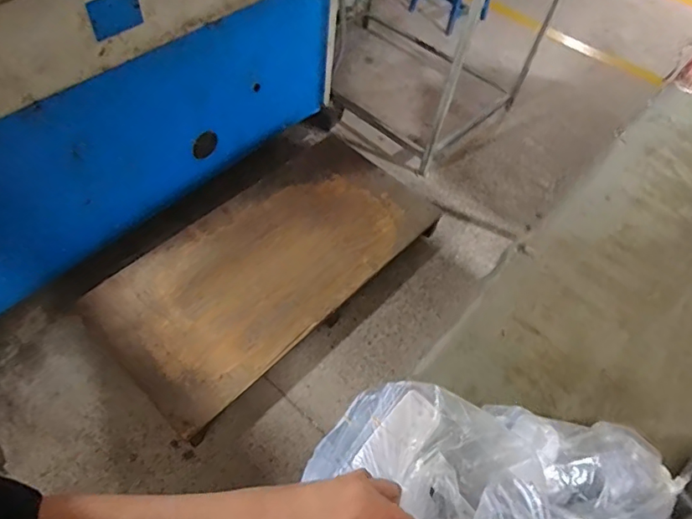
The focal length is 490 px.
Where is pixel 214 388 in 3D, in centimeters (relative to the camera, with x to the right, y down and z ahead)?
(-39.9, 39.4, 146.4)

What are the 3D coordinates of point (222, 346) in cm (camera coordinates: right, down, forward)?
(-39.6, 27.7, 154.1)

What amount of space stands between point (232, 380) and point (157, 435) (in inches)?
11.01

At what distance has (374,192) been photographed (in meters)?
1.93

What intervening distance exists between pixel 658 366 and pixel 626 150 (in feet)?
1.85

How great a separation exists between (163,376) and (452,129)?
174.3cm

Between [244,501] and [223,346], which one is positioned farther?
[223,346]

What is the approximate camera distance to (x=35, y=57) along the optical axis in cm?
115.9

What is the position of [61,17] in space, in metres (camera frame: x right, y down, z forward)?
(-0.662, -0.564, 1.112)

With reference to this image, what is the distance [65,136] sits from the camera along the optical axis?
56.08 inches

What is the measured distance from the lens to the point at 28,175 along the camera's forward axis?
1.44 metres

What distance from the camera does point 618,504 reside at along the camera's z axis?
630 millimetres

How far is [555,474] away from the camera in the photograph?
25.88 inches

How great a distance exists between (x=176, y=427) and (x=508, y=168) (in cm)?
179.6

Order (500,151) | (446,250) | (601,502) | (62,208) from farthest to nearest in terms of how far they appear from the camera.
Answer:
(500,151)
(446,250)
(62,208)
(601,502)

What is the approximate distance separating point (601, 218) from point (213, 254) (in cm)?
120.3

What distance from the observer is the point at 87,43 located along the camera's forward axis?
48.81 inches

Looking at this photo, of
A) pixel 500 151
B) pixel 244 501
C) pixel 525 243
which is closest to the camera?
pixel 244 501

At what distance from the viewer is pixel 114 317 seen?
5.220 feet

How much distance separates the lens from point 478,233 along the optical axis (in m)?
2.03

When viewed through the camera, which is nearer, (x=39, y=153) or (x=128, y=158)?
(x=39, y=153)

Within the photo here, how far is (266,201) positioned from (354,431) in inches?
55.67

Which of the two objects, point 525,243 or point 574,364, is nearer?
point 574,364
